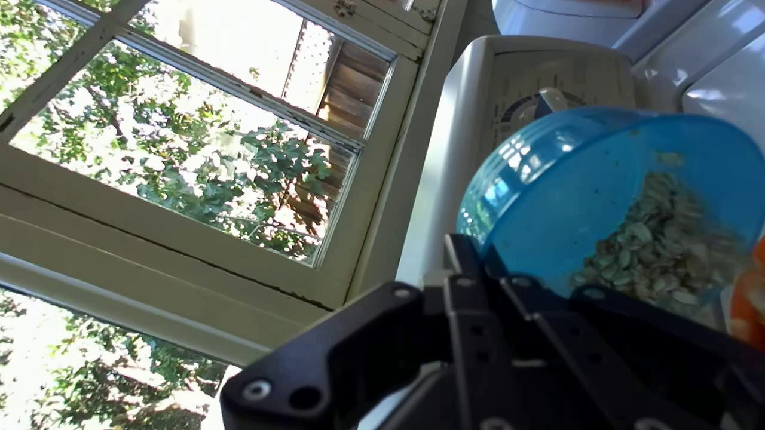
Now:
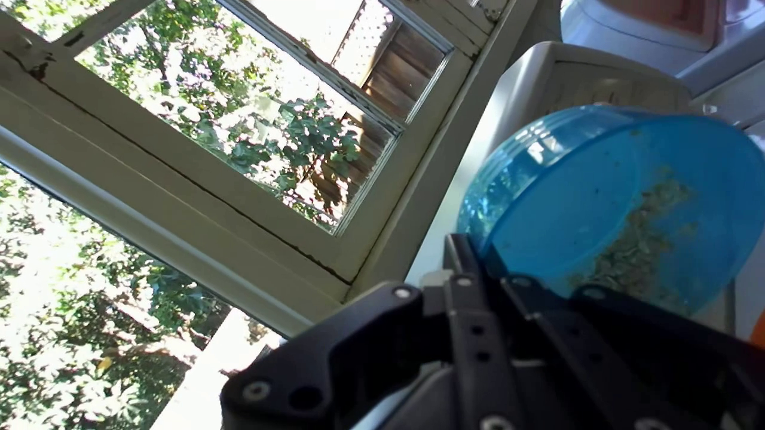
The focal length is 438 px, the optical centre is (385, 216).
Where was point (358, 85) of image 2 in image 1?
[313, 106]
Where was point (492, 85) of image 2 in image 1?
[440, 83]
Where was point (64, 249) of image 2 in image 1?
[50, 325]
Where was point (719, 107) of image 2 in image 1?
[660, 69]
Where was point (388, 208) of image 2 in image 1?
[366, 220]
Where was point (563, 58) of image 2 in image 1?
[503, 49]
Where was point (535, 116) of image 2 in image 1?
[487, 105]
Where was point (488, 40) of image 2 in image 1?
[429, 41]
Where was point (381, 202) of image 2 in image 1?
[357, 216]
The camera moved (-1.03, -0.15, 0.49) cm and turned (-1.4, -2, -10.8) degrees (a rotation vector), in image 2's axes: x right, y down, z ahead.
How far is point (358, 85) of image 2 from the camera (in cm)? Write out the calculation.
Same point in image 1: (313, 106)
Lens distortion: small
With the camera's turn undone = (313, 106) rotated by (1.4, 2, 10.8) degrees = (351, 85)
Parallax in x = 351 - 358 = -7 px, too small to triangulate
Depth by eye: about 72.7 cm
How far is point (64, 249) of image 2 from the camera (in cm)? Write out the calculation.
Same point in image 1: (50, 325)
Lens distortion: small
With the camera's turn undone = (50, 325) rotated by (1.4, 2, 10.8) degrees = (62, 250)
Parallax in x = 62 - 64 = -2 px, too small to triangulate
Depth by eye: about 335.9 cm
